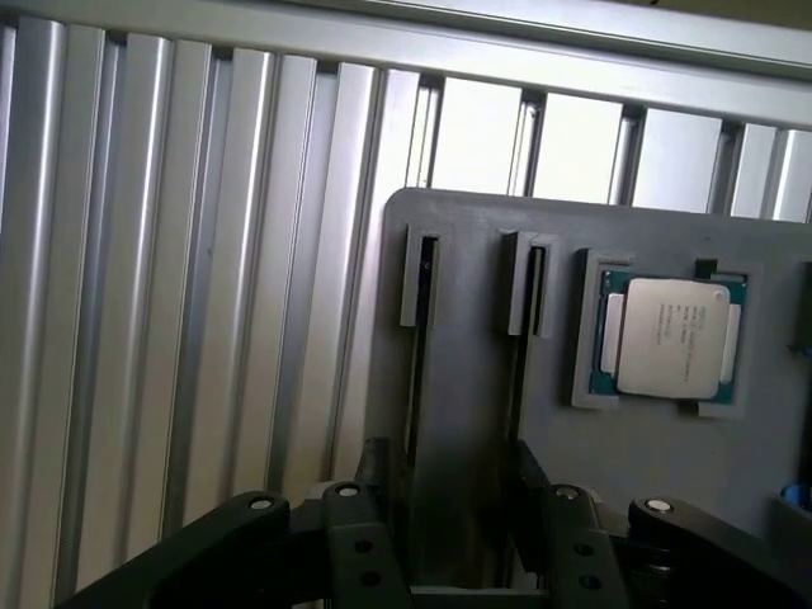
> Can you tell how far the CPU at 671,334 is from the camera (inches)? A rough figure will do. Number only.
7
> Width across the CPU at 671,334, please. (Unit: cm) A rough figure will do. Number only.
5
